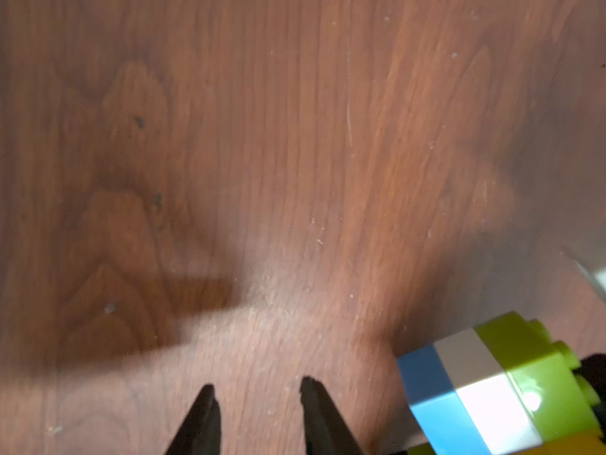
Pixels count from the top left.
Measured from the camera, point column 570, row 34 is 160 mm away.
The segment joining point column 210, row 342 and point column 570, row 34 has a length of 210 mm.
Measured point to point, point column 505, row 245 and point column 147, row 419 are 191 mm apart.
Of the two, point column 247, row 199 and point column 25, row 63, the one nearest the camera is point column 25, row 63.
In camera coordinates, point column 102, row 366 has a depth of 96 mm.
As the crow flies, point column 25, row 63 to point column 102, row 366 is 86 mm.
